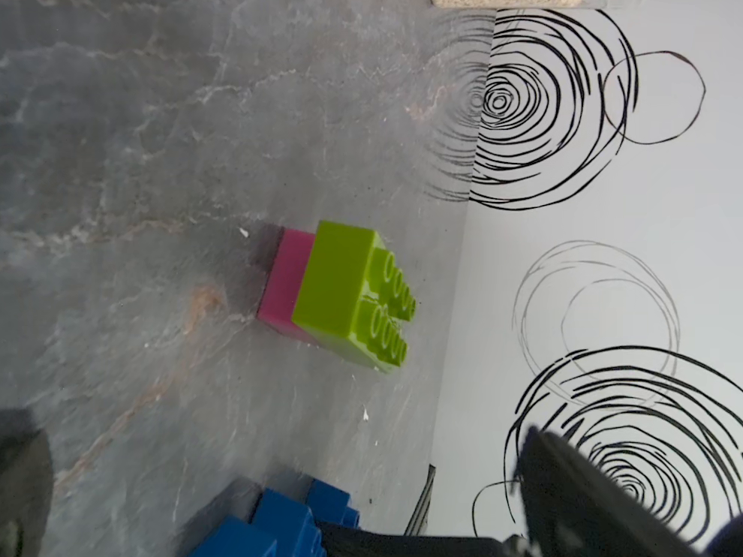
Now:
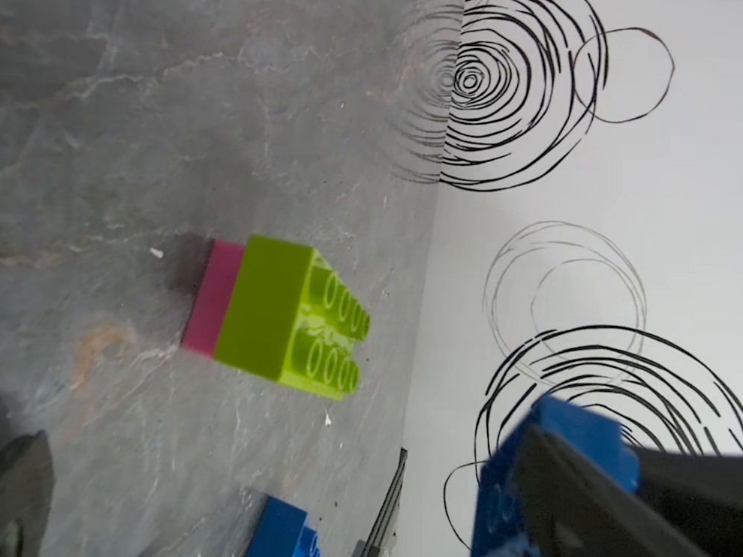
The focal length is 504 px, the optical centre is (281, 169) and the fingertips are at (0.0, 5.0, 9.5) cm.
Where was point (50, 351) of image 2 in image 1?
[173, 300]
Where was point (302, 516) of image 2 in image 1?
[345, 498]
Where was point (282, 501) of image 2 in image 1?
[325, 482]
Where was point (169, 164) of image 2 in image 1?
[255, 159]
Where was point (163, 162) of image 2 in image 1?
[251, 157]
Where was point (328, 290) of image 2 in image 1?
[387, 268]
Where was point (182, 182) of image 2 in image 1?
[263, 175]
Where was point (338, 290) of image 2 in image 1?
[394, 269]
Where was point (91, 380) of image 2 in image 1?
[197, 330]
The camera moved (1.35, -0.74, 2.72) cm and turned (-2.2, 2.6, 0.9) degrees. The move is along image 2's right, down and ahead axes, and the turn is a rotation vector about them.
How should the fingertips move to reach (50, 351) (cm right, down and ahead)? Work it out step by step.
Same point in image 1: (173, 300)
Lens distortion: small
Corrected for the turn = (173, 300) rotated by (2.2, -2.6, -0.9) degrees = (152, 283)
Parallax in x = 152 - 50 = 102 px
Pixels from centre = 152 - 281 = -129 px
Depth = (focal length * move right - pixels from centre * move ahead) / parallax = (504 * 1.35 - (-129) * 2.72) / 102 = (680.4 - (-350.88)) / 102 = 1031.28 / 102 = 10.1 cm
Right of the camera: about -4.6 cm
Down from the camera: about 3.4 cm
From the fingertips = (right, down, depth) - fingertips = (-4.6, 3.4, 10.1) - (0.0, 5.0, 9.5) = (-4.6, -1.6, 0.6) cm
If I closed now, would that point be between the fingertips? maybe
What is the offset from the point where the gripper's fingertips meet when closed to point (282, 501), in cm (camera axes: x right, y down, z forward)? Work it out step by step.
Same point in image 1: (325, 482)
Lens distortion: small
Corrected for the turn = (325, 482) rotated by (2.2, -2.6, -0.9) degrees = (306, 454)
Parallax in y = 454 - 501 = -47 px
Pixels from centre = 454 - 169 = 285 px
Depth = (focal length * move down - pixels from centre * move ahead) / parallax = (504 * (-0.74) - 285 * 2.72) / (-47) = (-372.96 - 775.2) / (-47) = -1148.16 / (-47) = 24.4 cm
Right of the camera: about 0.0 cm
Down from the camera: about 15.0 cm
From the fingertips = (right, down, depth) - fingertips = (0.0, 15.0, 24.4) - (0.0, 5.0, 9.5) = (0.0, 10.0, 14.9) cm
If I closed now, would that point be between the fingertips? no
